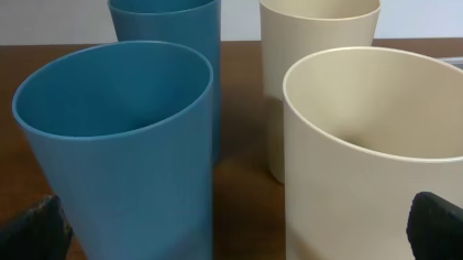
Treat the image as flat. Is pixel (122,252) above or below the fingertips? below
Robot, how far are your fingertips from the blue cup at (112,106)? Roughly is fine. 0.14 m
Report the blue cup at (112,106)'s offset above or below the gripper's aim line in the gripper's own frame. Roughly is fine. down 0.03 m
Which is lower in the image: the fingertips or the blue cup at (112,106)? the fingertips
